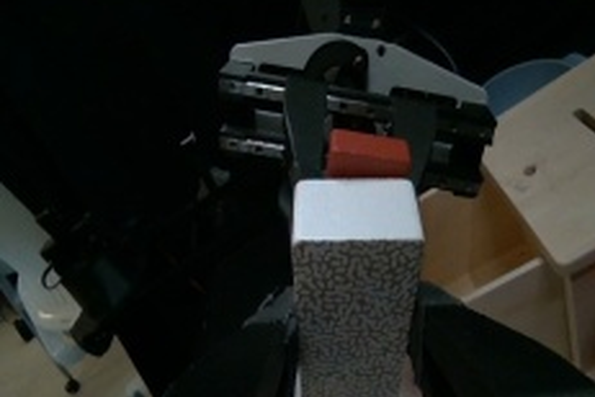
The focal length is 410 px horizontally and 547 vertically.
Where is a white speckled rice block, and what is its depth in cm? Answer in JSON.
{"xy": [356, 284], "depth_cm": 11.8}
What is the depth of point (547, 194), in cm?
28.8
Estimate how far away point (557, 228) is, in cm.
26.8
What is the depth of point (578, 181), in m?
0.282
